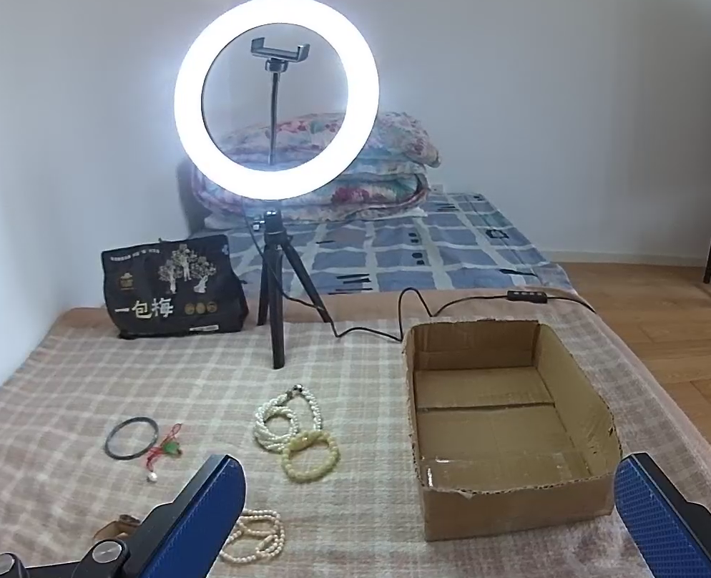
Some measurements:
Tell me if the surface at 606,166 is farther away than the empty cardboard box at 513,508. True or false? true
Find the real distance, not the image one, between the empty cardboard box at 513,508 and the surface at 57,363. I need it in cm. 69 cm
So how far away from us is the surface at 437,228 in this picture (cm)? 121 cm
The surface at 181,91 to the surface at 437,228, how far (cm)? 85 cm
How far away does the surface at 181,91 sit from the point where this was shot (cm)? 49 cm
